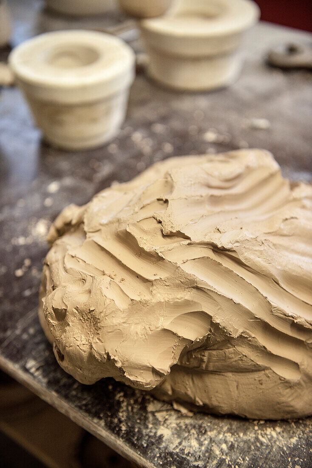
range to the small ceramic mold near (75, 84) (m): 0.744
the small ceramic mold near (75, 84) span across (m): 0.155
